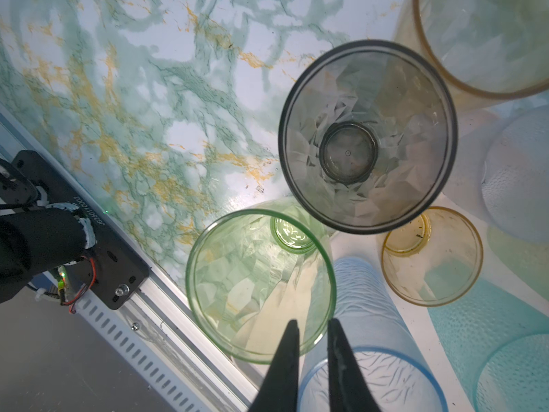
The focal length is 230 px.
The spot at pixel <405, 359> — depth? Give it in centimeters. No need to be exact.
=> 11 cm
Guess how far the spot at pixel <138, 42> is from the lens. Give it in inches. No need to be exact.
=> 11 in
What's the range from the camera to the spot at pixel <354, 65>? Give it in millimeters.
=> 105 mm
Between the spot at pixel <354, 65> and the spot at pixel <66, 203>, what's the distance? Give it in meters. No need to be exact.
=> 0.35 m
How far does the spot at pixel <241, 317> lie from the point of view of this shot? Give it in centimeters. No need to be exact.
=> 15 cm
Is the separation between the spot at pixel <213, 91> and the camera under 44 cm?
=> Yes
